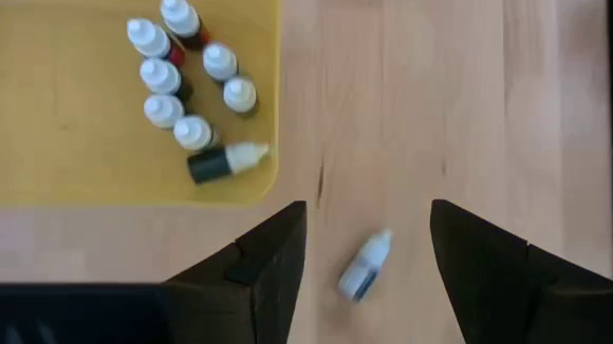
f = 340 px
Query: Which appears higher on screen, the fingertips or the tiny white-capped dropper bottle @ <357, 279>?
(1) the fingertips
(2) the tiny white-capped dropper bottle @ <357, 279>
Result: 1
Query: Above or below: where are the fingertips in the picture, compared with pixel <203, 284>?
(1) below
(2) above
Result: 2
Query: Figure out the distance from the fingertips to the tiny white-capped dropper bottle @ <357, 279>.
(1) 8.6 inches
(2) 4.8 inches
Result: 2
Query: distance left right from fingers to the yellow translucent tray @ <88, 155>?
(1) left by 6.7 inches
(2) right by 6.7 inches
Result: 1
